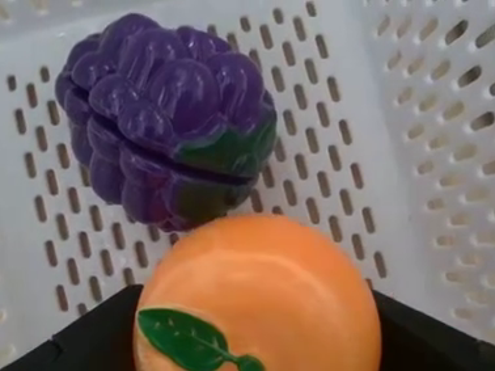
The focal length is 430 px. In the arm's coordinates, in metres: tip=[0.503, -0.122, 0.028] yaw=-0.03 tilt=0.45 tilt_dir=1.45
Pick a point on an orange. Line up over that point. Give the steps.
Orange: pixel (254, 277)
Where the gripper would land: (257, 309)
Offset right in the image ≈ -0.004 m
Offset up in the image ≈ 0.008 m
Image right, in the arm's axes = (cos(yaw), sin(yaw)) = (cos(-0.03), sin(-0.03)) = (1.000, -0.030)
Image up, in the arm's axes = (-sin(yaw), cos(yaw)) = (0.030, 1.000)
Move = offset right × image right + offset up × image up = -0.004 × (1.000, -0.030) + 0.008 × (0.030, 1.000) = (-0.004, 0.008) m
New position = tip + move = (0.503, -0.122) + (-0.004, 0.008) = (0.499, -0.114) m
Length of the move = √((-0.004)² + 0.008²) = 0.009 m
Lined up already (within 0.02 m)? 0.009 < 0.02, so yes
